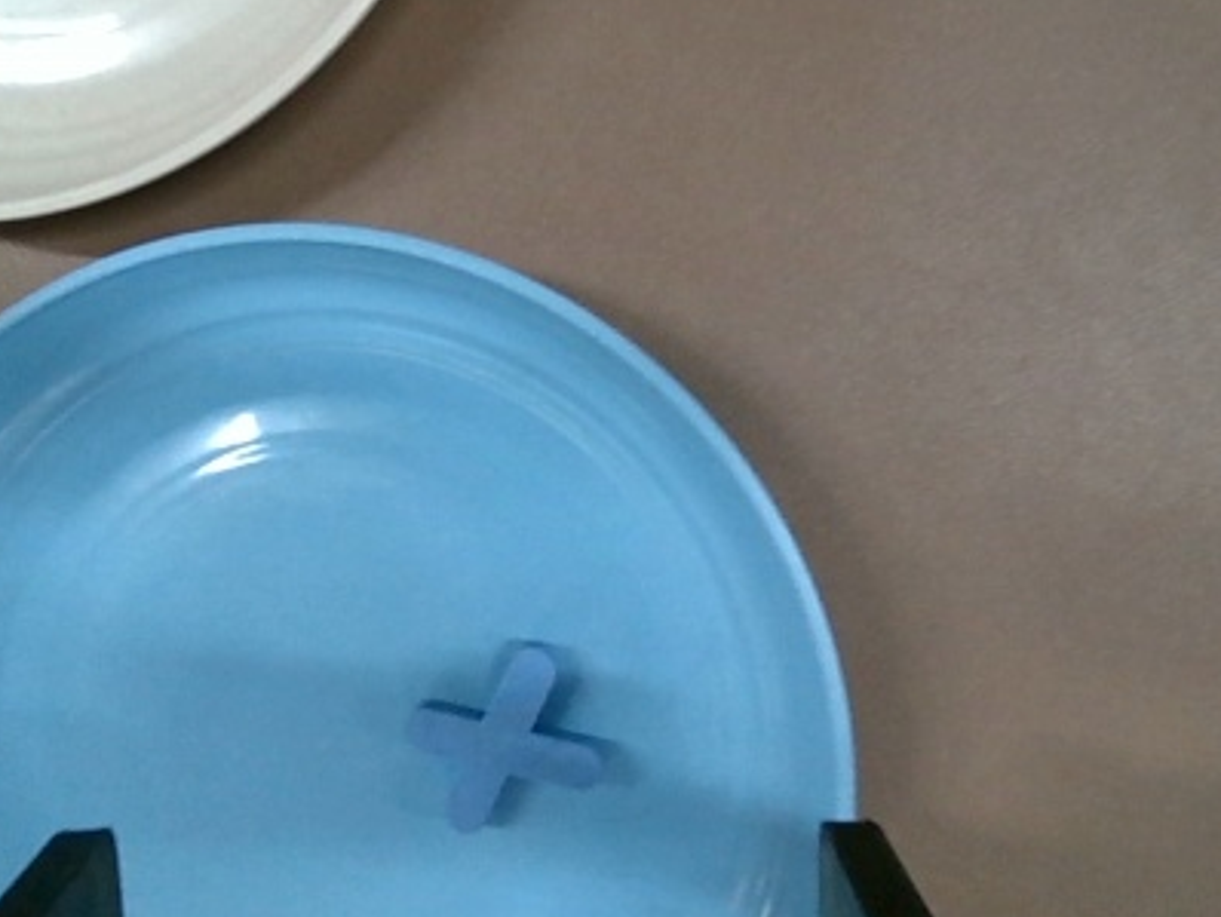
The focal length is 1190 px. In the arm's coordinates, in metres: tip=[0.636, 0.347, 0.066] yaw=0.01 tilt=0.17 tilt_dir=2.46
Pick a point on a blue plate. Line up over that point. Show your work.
Blue plate: pixel (292, 556)
Going straight down, the gripper lands at: (528, 732)
Offset right in the image ≈ -0.048 m
Offset up in the image ≈ 0.031 m
Image right, in the arm's axes = (cos(yaw), sin(yaw)) = (cos(0.01), sin(0.01)) = (1.000, 0.010)
Image up, in the arm's axes = (-sin(yaw), cos(yaw)) = (-0.010, 1.000)
Move = offset right × image right + offset up × image up = -0.048 × (1.000, 0.010) + 0.031 × (-0.010, 1.000) = (-0.048, 0.031) m
Target = tip + move = (0.636, 0.347) + (-0.048, 0.031) = (0.588, 0.378) m
Length of the move = √((-0.048)² + 0.031²) = 0.057 m
Lined up before moving (within 0.02 m)? 0.057 ≥ 0.02, so no
